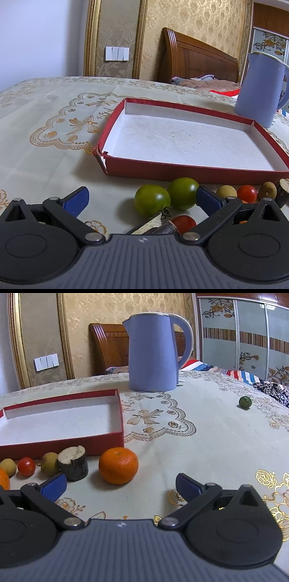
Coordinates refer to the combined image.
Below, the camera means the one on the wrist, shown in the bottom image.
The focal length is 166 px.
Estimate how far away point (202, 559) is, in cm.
3.5
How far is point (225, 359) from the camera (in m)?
2.704
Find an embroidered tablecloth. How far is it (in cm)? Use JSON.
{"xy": [214, 437], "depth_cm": 23.5}
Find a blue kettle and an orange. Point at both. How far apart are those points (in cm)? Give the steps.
Blue kettle: at (152, 352), depth ~ 40.9 cm
Orange: at (118, 465), depth ~ 16.7 cm
Offset across the image ~ 27.0 cm
Depth offset = 40.9 - 16.7 = 24.2 cm
Straight-line distance = sqrt(offset across the image**2 + depth offset**2) = sqrt(27.0**2 + 24.2**2) = 36.3 cm
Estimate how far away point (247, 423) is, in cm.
26.3
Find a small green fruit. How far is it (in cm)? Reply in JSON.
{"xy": [245, 403], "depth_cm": 31.6}
